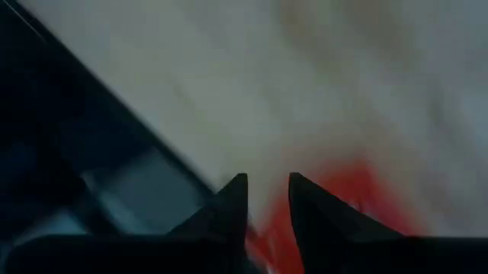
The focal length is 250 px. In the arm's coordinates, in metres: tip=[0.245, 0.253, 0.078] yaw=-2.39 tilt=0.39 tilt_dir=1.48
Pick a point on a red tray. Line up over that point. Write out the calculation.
Red tray: at (352, 183)
Spot straight below the gripper: (296, 98)
Offset right in the image: about 0.054 m
Offset up in the image: about -0.065 m
Image right, in the arm's axes = (cos(yaw), sin(yaw)) = (cos(-2.39), sin(-2.39)) = (-0.731, -0.683)
Image up, in the arm's axes = (-sin(yaw), cos(yaw)) = (0.683, -0.731)
Move = offset right * image right + offset up * image up = 0.054 * (-0.731, -0.683) + (-0.065) * (0.683, -0.731) = (-0.084, 0.011) m
Target = tip + move = (0.245, 0.253) + (-0.084, 0.011) = (0.161, 0.264) m
Distance to move = sqrt((-0.084)^2 + 0.011^2) = 0.085 m
Lined up before the move (within 0.02 m)? 0.085 >= 0.02, so no
